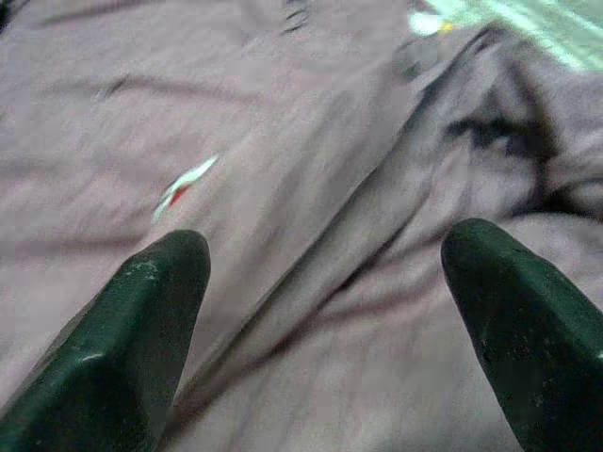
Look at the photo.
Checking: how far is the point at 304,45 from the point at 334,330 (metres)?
0.301
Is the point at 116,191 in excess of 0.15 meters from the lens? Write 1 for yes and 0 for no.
1
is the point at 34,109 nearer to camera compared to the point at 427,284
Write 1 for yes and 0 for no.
0
